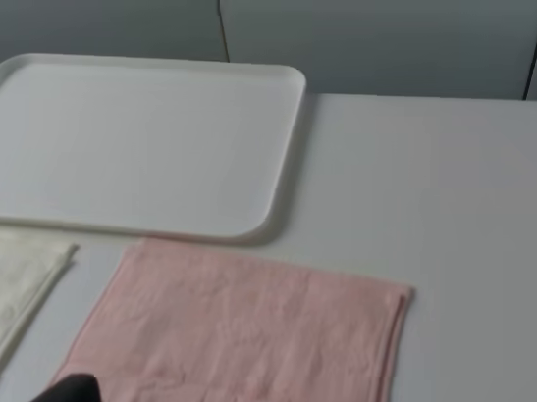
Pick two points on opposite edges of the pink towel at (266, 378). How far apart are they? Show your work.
True span ≈ 24.1 cm
Opposite edges: (75, 343), (386, 400)
Apparent span = √((386 - 75)² + (400 - 343)²) = 316 px
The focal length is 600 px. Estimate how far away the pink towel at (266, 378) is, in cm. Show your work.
Depth = focal length × true span / apparent span = 600 × 24.1 / 316 = 45.8 cm
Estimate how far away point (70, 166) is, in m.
0.586
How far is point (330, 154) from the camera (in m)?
0.590
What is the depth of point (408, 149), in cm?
59.1
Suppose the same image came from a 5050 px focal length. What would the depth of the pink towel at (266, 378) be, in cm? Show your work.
Depth = focal length × true span / apparent span = 5050 × 24.1 / 316 = 385.1 cm
